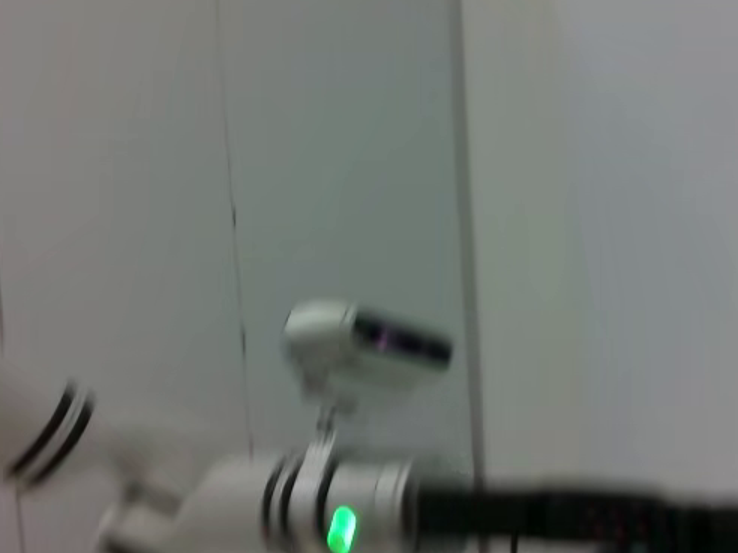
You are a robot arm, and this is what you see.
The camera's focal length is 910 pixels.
Query: What distance separates the point at (702, 6) from the camera, in centimetres?
Result: 71cm.
Query: What distance separates the point at (180, 57) from the camera, in centimetres?
Result: 133cm.
Query: What distance separates the point at (381, 119) from the camera, in centimetres?
Result: 133cm.
Query: What distance separates the point at (386, 231) from the camera, in centimetres?
Result: 136cm.
